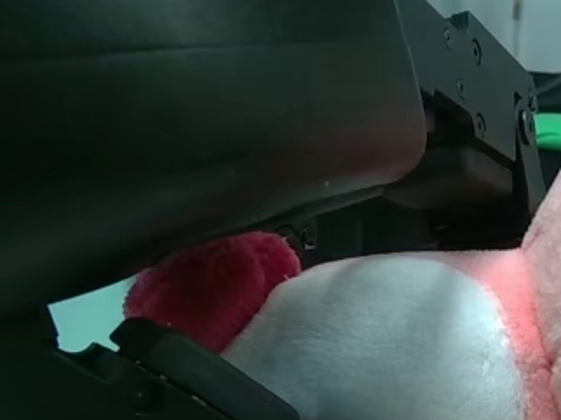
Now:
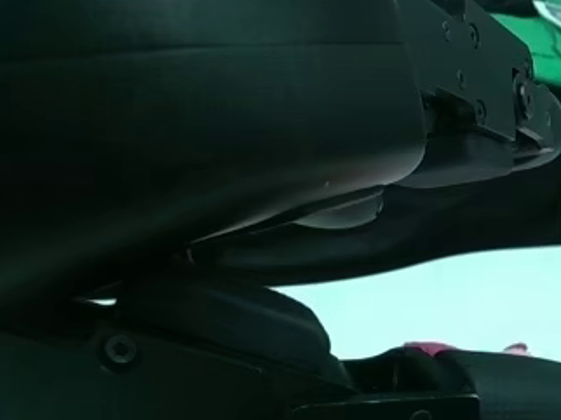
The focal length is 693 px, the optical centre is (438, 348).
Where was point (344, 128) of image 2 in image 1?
on the gripper
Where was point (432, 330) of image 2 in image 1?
out of view
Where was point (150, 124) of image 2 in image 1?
on the gripper
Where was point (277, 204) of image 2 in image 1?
on the gripper
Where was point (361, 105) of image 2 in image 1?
on the gripper
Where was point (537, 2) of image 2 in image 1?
out of view
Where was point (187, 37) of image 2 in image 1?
on the gripper
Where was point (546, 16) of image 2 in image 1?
out of view
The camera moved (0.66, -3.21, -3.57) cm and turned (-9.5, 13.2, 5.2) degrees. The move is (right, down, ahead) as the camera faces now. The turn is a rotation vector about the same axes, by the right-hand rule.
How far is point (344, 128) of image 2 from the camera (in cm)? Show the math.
Match in image 1: it moves with the camera, so can't triangulate
Depth ~ 7.2 cm
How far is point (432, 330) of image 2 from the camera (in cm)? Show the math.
Match in image 1: out of view, so can't triangulate
Depth ~ 46.9 cm
